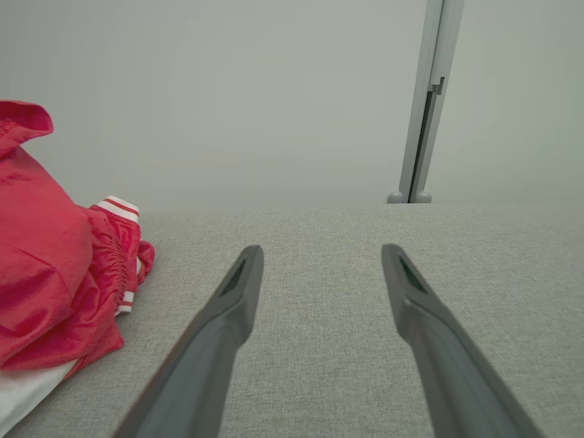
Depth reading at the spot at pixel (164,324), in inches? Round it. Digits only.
10
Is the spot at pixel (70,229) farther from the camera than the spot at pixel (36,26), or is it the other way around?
spot at pixel (36,26)
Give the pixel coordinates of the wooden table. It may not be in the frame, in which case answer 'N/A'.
N/A
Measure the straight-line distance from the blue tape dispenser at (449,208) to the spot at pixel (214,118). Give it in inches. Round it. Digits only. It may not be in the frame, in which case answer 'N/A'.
N/A
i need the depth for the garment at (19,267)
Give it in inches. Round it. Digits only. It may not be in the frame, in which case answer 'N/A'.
7
